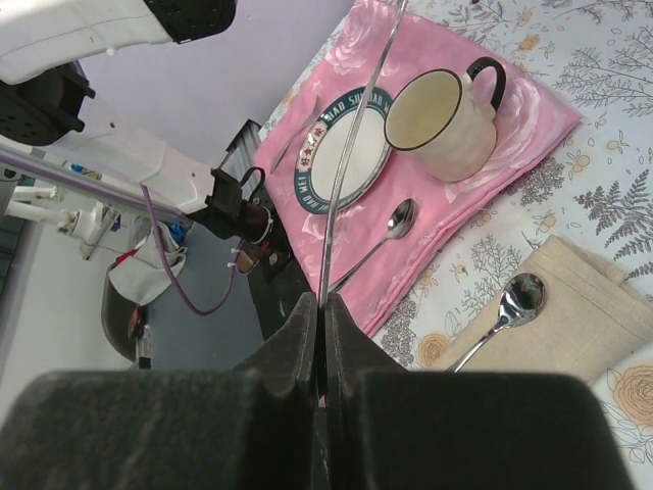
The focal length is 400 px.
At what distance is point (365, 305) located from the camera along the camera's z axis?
470 millimetres

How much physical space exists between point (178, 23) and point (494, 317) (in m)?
0.354

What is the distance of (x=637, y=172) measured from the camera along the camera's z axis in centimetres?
32.0

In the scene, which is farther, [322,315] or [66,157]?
[66,157]

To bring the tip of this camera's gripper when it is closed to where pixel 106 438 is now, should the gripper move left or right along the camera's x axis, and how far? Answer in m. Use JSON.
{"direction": "left", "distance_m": 0.016}

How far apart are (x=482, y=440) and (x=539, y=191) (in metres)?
0.396

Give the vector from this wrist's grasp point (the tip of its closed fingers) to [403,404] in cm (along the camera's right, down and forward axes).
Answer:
(0.8, -0.7, -11.7)

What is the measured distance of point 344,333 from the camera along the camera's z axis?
101 millimetres

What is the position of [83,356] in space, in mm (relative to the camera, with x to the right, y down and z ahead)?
(-1370, 603, 2230)

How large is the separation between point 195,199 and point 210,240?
0.302 meters

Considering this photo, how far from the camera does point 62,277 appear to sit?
2.486 metres

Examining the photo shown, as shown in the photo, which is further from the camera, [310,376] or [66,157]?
[66,157]

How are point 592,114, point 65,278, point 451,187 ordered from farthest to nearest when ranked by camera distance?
point 65,278 → point 451,187 → point 592,114

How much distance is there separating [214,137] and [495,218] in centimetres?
67.7

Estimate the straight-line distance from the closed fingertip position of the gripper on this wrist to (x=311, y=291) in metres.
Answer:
0.409

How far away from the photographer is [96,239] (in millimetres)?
1398

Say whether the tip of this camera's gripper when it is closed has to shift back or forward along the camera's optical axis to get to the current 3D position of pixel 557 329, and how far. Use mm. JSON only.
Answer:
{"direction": "forward", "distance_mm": 156}

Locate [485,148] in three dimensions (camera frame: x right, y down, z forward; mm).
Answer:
(160, -102, 403)

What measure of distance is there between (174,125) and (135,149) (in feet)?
1.256

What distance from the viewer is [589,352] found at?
0.281 metres

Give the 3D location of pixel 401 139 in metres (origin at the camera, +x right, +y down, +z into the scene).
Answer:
(0.077, -0.113, 0.412)

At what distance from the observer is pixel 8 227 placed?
2.509 meters

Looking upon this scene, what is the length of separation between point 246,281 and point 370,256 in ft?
0.946

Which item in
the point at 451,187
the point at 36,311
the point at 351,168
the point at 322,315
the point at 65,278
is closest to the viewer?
the point at 322,315

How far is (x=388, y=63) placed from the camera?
1.892 feet

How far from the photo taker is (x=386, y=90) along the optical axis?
0.559 m
